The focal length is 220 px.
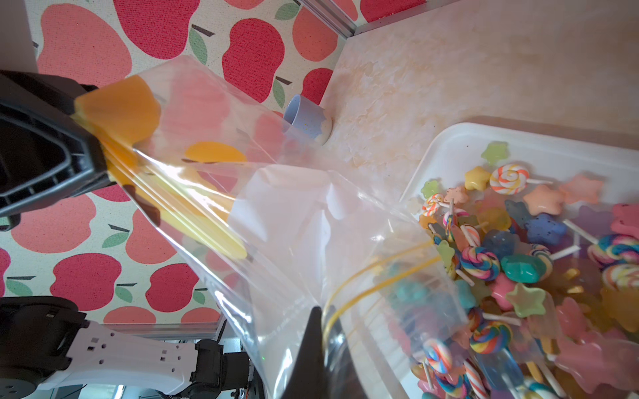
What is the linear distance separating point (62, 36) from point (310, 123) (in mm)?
493

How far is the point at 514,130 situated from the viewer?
211 millimetres

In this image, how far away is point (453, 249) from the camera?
17.8 centimetres

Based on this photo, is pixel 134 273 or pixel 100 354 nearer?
pixel 100 354

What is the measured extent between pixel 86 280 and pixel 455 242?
2.890 ft

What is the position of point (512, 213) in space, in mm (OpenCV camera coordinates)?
(163, 16, 190)

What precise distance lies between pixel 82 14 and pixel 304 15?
0.447m

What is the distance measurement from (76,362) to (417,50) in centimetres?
61.5

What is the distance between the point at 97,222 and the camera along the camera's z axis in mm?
562

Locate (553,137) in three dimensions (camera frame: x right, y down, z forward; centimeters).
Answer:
(19.6, -4.3, 18.8)

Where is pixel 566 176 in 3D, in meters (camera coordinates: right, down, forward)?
(0.195, -0.012, 0.177)

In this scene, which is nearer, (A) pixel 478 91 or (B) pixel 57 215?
(A) pixel 478 91

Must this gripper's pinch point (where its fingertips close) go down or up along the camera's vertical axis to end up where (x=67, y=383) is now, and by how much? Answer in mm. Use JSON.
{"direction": "down", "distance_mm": 164}

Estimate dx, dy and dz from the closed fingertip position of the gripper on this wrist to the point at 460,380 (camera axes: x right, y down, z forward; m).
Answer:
(0.090, 0.063, 0.050)

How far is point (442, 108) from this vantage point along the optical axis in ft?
0.949

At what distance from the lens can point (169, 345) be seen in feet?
1.244

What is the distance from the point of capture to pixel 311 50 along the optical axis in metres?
0.600

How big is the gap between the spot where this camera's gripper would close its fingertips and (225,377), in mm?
486

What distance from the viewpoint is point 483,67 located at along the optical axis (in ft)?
0.849

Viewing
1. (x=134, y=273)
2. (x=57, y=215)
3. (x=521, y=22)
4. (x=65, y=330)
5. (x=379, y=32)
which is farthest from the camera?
(x=134, y=273)

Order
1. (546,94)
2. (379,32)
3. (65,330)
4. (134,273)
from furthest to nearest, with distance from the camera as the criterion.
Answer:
(134,273) → (379,32) → (65,330) → (546,94)

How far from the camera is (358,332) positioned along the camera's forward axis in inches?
3.44

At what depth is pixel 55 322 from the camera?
10.71 inches

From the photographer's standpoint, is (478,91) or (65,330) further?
(65,330)

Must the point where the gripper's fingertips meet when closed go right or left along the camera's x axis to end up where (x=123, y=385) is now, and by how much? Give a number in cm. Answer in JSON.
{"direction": "left", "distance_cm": 28.3}

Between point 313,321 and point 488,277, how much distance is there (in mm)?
139

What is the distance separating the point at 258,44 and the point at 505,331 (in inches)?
25.41
